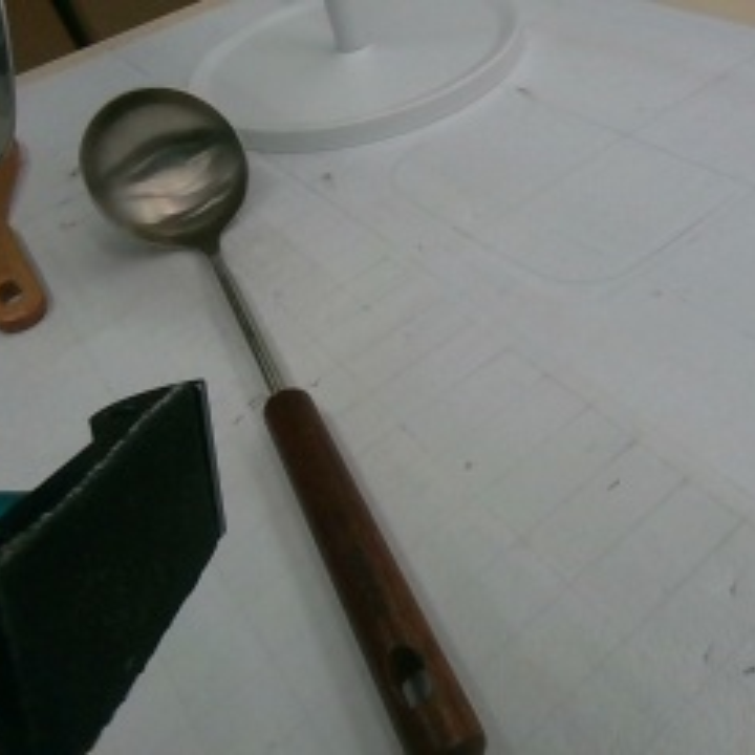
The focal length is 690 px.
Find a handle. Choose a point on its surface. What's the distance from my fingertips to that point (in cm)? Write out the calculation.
Where the fingertips would meet: at (522, 416), depth: about 11.2 cm
Handle: at (429, 709), depth: about 15.0 cm
Ahead = object depth - fingertip depth = 15.0 - 11.2 = 3.8 cm
Right of the fingertips: about -1.7 cm
Down from the fingertips: about 6.7 cm
Distance = sqrt(ahead^2 + right^2 + down^2) = sqrt(3.8^2 + (-1.7)^2 + 6.7^2) = 7.9 cm
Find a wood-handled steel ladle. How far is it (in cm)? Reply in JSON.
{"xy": [162, 149], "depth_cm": 30.4}
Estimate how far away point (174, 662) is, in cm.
18.3
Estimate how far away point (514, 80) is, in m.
0.384
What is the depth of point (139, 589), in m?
0.067
